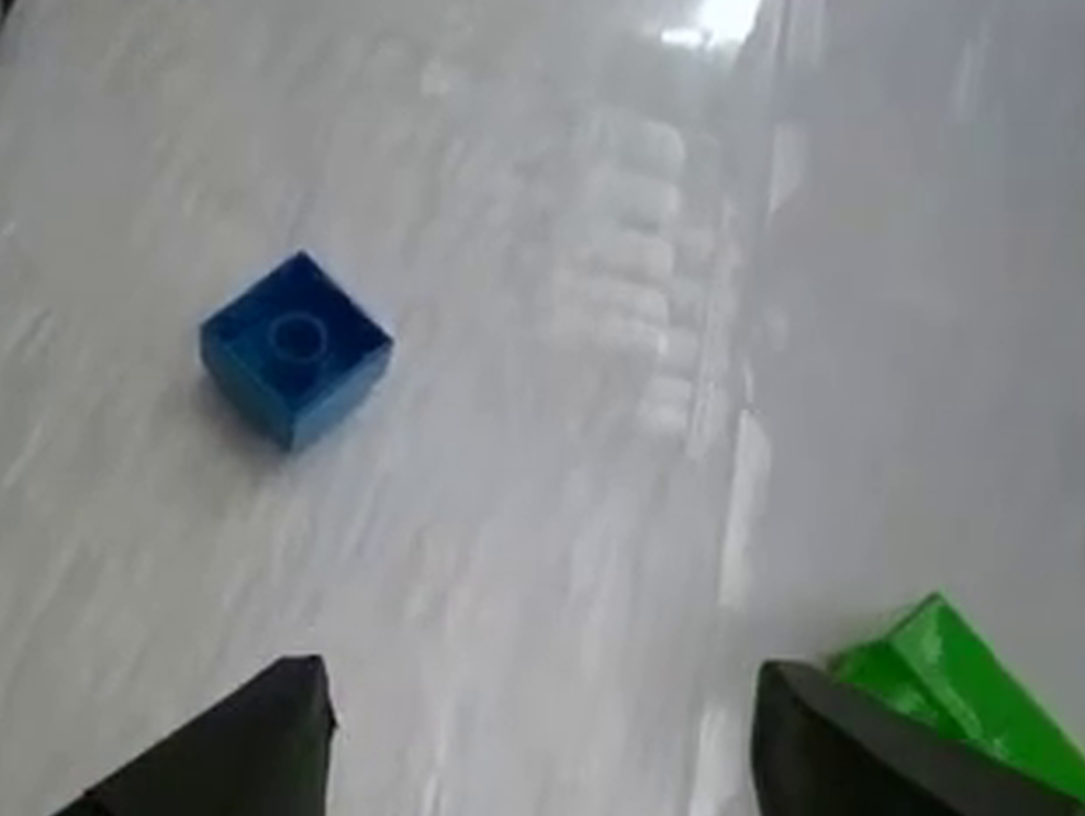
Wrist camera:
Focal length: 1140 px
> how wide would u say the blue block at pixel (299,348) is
~3.5 centimeters
